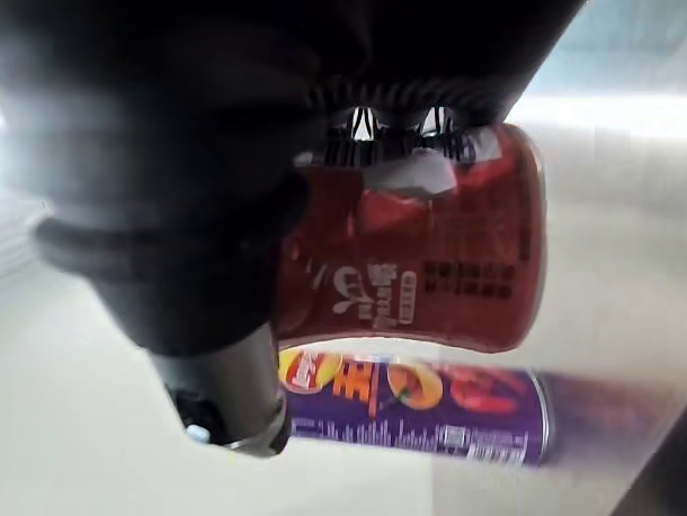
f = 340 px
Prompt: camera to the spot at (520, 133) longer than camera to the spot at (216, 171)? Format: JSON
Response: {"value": true}

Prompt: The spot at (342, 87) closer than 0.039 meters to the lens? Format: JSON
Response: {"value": false}

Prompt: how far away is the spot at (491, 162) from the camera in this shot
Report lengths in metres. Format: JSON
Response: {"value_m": 0.086}

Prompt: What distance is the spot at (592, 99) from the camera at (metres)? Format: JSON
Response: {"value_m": 0.233}

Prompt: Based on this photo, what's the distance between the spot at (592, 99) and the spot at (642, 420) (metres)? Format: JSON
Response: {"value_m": 0.198}

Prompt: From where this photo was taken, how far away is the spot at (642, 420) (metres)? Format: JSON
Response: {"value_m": 0.168}

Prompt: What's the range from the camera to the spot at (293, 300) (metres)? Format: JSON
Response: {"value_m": 0.084}

